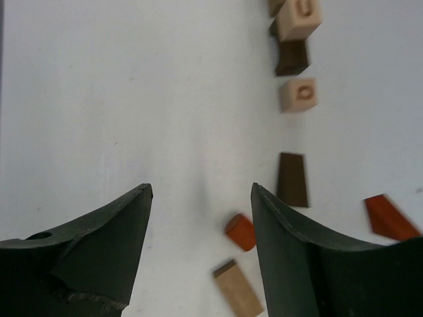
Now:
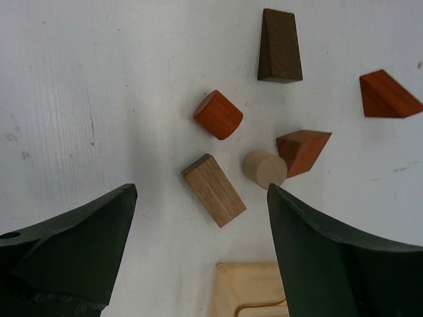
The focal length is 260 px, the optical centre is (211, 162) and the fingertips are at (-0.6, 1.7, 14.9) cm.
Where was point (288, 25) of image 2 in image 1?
[299, 162]
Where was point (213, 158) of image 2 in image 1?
[238, 265]
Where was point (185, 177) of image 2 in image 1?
[216, 278]
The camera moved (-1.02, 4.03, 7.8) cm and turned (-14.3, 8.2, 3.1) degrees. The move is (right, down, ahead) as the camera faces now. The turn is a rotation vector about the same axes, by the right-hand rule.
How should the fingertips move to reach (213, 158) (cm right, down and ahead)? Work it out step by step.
Same point in image 1: (238, 265)
Lens distortion: small
With the camera's turn undone = (238, 265) rotated by (14.3, -8.2, -3.1) degrees = (203, 194)
Disparity in y = 194 - 158 = 36 px
Pixels from centre = 194 - 162 = 32 px
Depth = (focal length * move down - pixels from centre * move ahead) / disparity = (260 * 4.03 - 32 * 7.8) / 36 = (1047.8 - 249.6) / 36 = 798.2 / 36 = 22.2 cm
Right of the camera = (x - centre x) * depth / focal length = (213 - 211) * 22.2 / 260 = 0.2 cm
Down from the camera = (y - centre y) * depth / focal length = (158 - 162) * 22.2 / 260 = -0.3 cm
Offset = (right, down, depth) - fingertips = (0.2, -0.3, 22.2) - (-0.6, 1.7, 14.9) = (0.8, -2.0, 7.3) cm
Between the fingers? no
